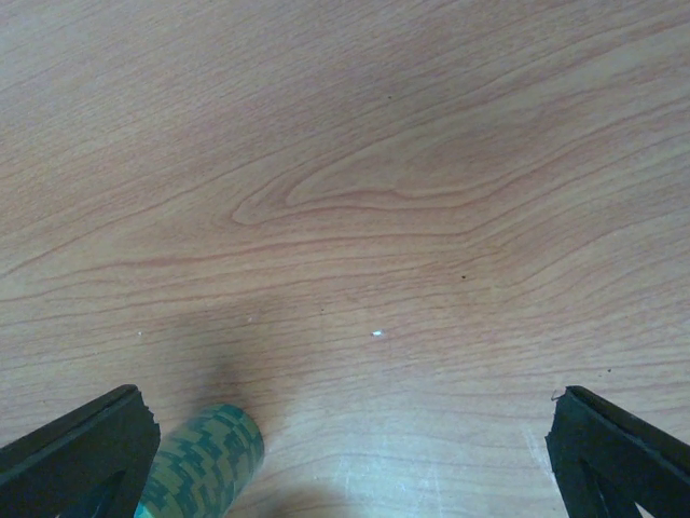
How do pixel (107, 272) and pixel (653, 373) compare, which is closer to the camera? pixel (653, 373)
What is the direct line distance between pixel (653, 373) and pixel (483, 381)? about 0.060m
What distance is there between pixel (107, 272) and pixel (469, 91)? about 0.184m
How distant is pixel (477, 32) from pixel (368, 52)? about 0.043m
the depth at pixel (483, 381)? about 0.166m
In this picture, how far from the camera is pixel (469, 91)? about 0.164m
How far into the scene is pixel (368, 52), counting from the camera? about 0.172m
At what distance from the camera does pixel (477, 32) appear? about 0.162m
